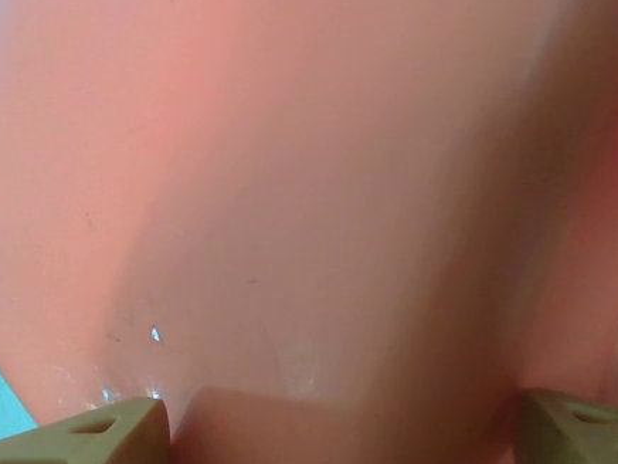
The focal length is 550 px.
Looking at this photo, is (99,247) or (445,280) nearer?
(445,280)

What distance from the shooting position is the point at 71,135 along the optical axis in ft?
0.42

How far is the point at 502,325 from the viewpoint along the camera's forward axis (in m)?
0.08

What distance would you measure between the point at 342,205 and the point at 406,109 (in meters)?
0.02

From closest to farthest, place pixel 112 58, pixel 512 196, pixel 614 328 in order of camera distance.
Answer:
pixel 512 196, pixel 614 328, pixel 112 58

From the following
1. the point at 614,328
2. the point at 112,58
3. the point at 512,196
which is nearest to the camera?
the point at 512,196

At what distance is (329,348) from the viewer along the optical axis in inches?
3.12

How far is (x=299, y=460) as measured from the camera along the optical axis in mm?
81

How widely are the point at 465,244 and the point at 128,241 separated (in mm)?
67

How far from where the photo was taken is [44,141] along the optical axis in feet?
0.44

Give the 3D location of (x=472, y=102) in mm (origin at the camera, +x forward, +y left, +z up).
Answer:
(72, -22, 17)

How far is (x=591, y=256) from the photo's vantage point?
0.08 metres

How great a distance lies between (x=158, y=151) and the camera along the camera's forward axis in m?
0.11

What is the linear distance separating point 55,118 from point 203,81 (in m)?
0.05

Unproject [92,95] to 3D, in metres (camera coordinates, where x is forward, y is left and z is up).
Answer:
(0.124, 0.048, 0.030)

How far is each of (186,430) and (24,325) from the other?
2.34 inches

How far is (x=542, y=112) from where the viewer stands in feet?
0.23

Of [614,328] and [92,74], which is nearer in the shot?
[614,328]

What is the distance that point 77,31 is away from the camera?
0.13m

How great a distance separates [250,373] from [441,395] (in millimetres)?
29

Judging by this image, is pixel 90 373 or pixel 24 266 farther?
pixel 24 266

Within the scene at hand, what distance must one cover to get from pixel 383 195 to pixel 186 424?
0.05 metres

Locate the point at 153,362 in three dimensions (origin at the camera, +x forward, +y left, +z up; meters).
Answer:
(0.101, 0.028, -0.023)
